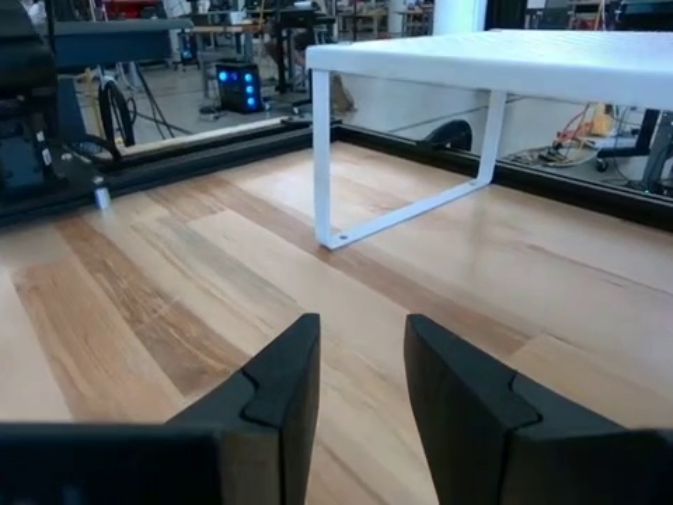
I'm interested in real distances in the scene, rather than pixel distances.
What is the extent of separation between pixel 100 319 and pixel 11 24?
0.825ft

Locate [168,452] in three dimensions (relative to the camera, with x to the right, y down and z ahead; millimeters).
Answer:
(-13, 16, 35)

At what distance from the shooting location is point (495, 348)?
0.239m

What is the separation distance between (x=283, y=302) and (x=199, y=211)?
0.548 feet

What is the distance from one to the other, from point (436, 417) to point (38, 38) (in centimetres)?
42.1

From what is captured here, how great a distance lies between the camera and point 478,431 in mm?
68

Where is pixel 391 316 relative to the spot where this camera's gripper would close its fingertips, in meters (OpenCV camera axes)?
(0.025, 0.017, 0.155)

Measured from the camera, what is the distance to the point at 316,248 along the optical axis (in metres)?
0.337

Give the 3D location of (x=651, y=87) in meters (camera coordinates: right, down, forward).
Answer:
(0.106, -0.055, 0.157)

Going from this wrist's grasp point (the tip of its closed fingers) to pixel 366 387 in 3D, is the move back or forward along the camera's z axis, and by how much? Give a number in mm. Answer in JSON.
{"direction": "forward", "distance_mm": 106}

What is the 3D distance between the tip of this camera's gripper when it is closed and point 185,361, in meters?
0.152

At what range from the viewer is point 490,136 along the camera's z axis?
42.6 cm

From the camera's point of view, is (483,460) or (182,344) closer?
(483,460)

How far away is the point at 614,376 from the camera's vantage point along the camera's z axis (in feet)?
0.725

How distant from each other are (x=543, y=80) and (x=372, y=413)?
0.504ft

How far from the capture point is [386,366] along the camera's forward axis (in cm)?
22.7

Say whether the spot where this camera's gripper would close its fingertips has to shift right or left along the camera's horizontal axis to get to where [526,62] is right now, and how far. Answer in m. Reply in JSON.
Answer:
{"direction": "right", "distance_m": 0.069}

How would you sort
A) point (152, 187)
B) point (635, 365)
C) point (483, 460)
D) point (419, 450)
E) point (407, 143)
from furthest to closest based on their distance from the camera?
point (407, 143), point (152, 187), point (635, 365), point (419, 450), point (483, 460)

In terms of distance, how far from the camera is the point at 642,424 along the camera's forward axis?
0.642ft

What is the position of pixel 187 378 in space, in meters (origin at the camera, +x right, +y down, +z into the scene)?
(-0.073, 0.061, 0.219)

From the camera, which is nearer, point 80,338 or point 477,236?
point 80,338

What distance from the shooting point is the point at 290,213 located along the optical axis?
0.393 meters

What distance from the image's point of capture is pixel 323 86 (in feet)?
0.920

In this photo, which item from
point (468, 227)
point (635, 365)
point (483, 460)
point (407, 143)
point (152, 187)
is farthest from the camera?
point (407, 143)

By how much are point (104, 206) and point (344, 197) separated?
220mm

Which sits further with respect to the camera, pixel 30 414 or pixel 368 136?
pixel 368 136

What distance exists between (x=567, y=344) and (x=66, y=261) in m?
0.328
